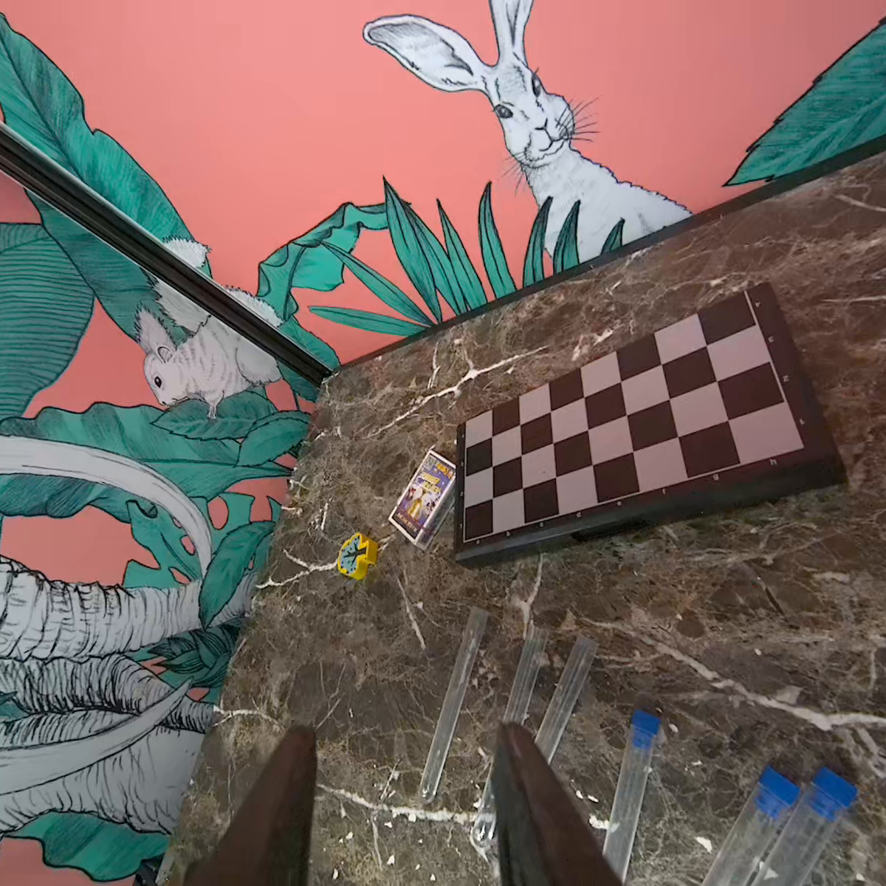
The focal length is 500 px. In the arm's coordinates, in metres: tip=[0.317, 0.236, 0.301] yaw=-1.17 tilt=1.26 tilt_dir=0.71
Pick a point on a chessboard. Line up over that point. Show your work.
Chessboard: at (680, 429)
Where the gripper would land: (788, 831)
Gap right in the image: about 0.030 m, ignoring height (the point only appears left of the landing spot because of the viewpoint)
Gap up in the image: about 0.217 m
Image right, in the arm's axes = (cos(yaw), sin(yaw)) = (cos(-1.17), sin(-1.17)) = (0.390, -0.921)
Image up, in the arm's axes = (-sin(yaw), cos(yaw)) = (0.921, 0.390)
Move = gap right * image right + gap up * image up = 0.030 * (0.390, -0.921) + 0.217 * (0.921, 0.390) = (0.212, 0.057) m
Goal = tip + move = (0.317, 0.236) + (0.212, 0.057) = (0.529, 0.293) m
Distance to move = sqrt(0.212^2 + 0.057^2) = 0.220 m
Lined up before moving (within 0.02 m)? 0.220 >= 0.02, so no
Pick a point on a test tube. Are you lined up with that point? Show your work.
Test tube: at (473, 635)
Where the gripper would land: (788, 831)
Gap right in the image: about -0.182 m
Gap up in the image: about 0.137 m
Image right, in the arm's axes = (cos(yaw), sin(yaw)) = (cos(-1.17), sin(-1.17)) = (0.390, -0.921)
Image up, in the arm's axes = (-sin(yaw), cos(yaw)) = (0.921, 0.390)
Move = gap right * image right + gap up * image up = -0.182 * (0.390, -0.921) + 0.137 * (0.921, 0.390) = (0.055, 0.221) m
Goal = tip + move = (0.317, 0.236) + (0.055, 0.221) = (0.372, 0.457) m
Distance to move = sqrt(0.055^2 + 0.221^2) = 0.228 m
Lined up (within 0.02 m)? 0.228 >= 0.02, so no
